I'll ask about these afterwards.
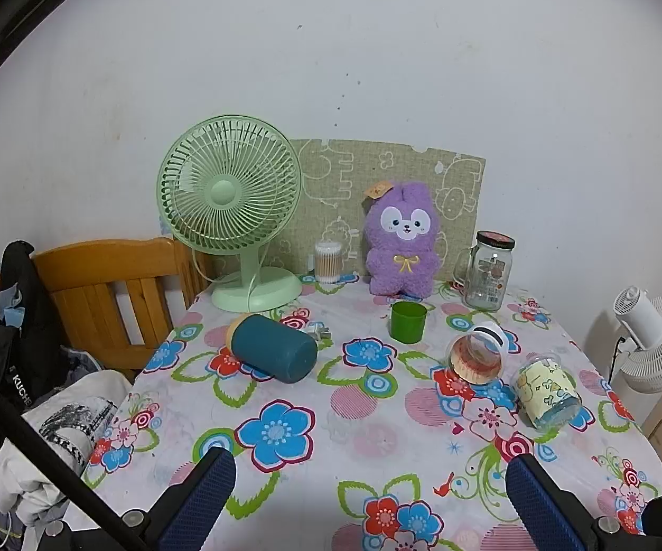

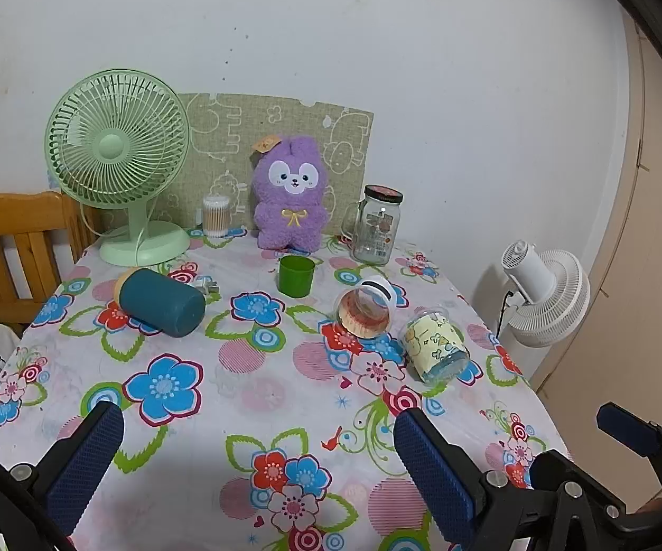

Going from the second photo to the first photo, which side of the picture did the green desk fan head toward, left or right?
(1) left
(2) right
(2)
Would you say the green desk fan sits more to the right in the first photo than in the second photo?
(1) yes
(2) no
(1)
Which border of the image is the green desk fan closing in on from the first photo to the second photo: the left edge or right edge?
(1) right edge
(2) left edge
(2)
